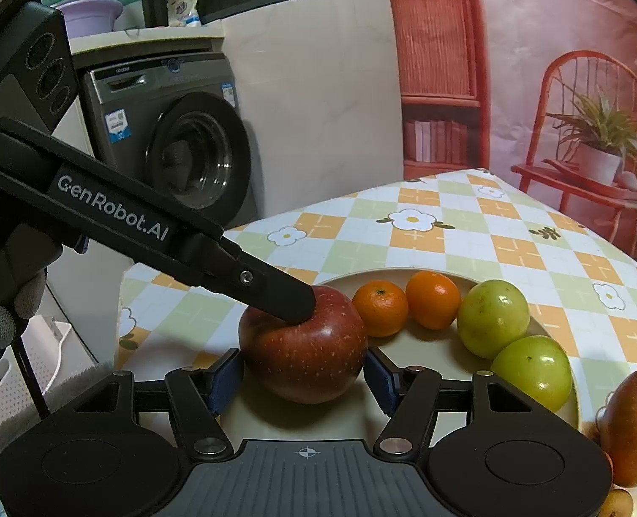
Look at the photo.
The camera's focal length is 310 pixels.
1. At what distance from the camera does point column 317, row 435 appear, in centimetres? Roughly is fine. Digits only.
14
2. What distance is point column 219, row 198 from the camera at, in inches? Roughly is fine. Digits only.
41
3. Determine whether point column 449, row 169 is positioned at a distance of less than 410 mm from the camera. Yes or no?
No.
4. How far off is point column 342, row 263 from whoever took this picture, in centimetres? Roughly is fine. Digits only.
29
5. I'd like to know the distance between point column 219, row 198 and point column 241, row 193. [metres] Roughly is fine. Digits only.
0.10
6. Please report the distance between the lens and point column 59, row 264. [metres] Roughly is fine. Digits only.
0.58
